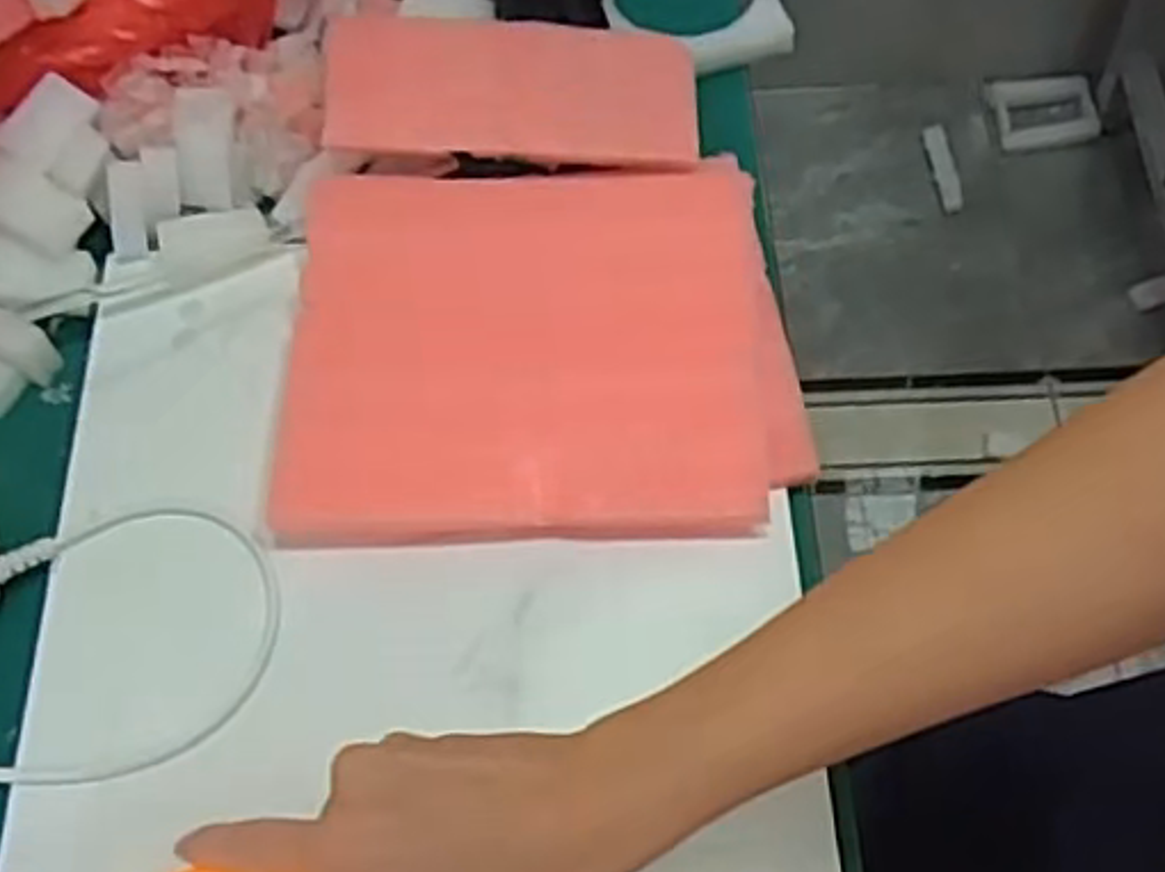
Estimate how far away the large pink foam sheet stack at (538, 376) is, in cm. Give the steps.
Edge pixels: (274, 435), (810, 435)
Real size ≈ 22.7 cm
Size in pixels = 810 − 274 = 536 px
Focal length ≈ 1280 px
Distance = focal length × real size / size in pixels = 1280 × 22.7 / 536 = 54.2 cm
